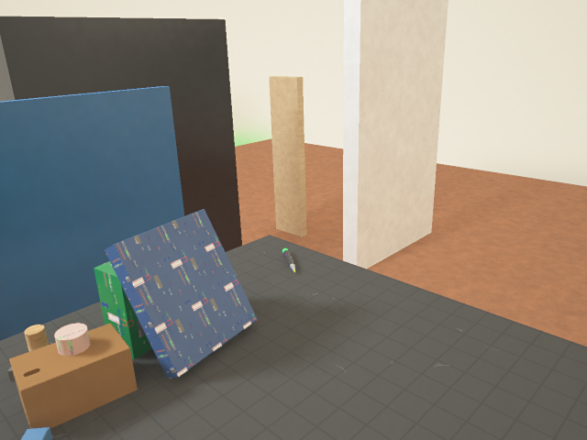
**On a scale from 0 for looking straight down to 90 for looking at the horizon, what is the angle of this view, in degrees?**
70 deg.

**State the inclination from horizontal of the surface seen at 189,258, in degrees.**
61 deg.

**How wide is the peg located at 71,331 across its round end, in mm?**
32 millimetres.

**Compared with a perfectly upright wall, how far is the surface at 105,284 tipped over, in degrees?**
0 deg.

